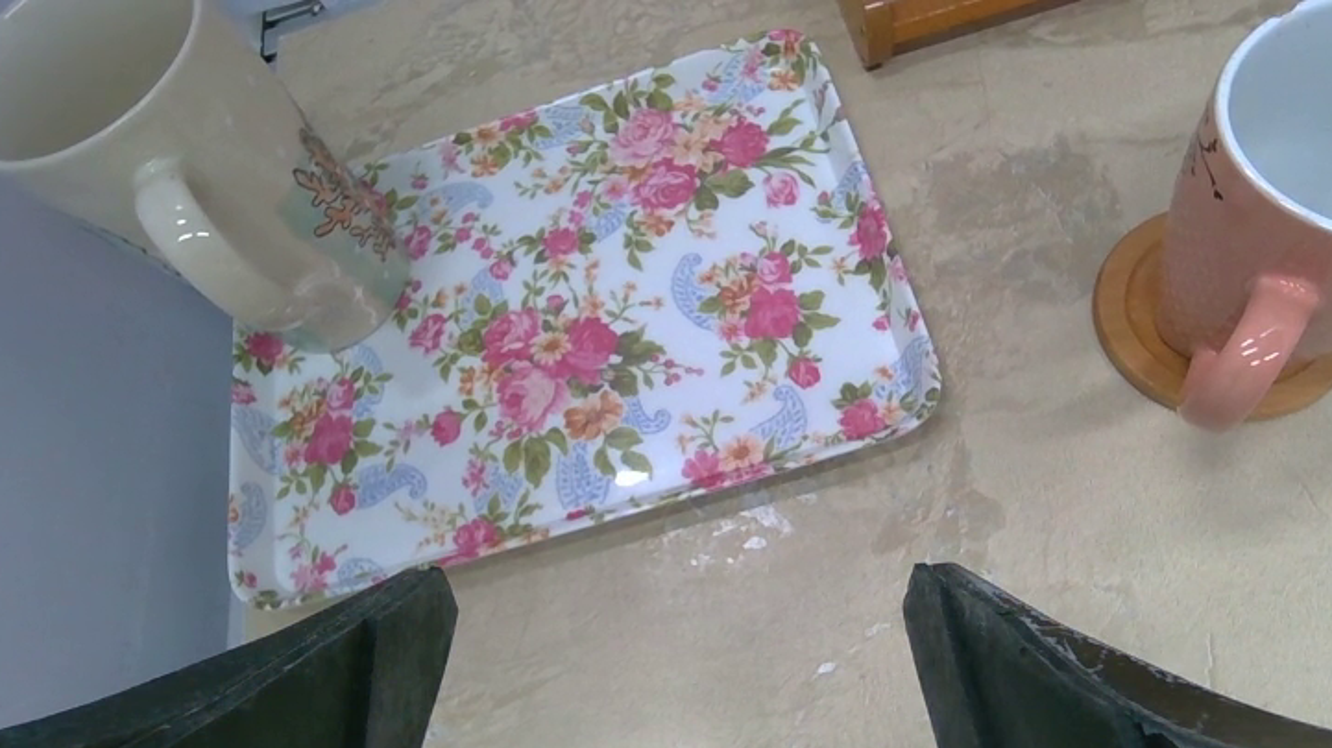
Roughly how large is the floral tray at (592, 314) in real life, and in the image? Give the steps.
Actual span ≈ 29.8 cm
Edges: (231, 414), (885, 220)
Apparent span = √((885 − 231)² + (414 − 220)²) = 682 px
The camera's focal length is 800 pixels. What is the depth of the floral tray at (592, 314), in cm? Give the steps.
Depth = focal length × actual span ÷ apparent span = 800 × 29.8 ÷ 682 = 35.0 cm
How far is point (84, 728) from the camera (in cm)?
7.5
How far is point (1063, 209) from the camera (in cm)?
32.6
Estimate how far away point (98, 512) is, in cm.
32.4
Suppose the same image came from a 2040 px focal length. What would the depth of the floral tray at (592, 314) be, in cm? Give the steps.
Depth = focal length × actual span ÷ apparent span = 2040 × 29.8 ÷ 682 = 89.1 cm
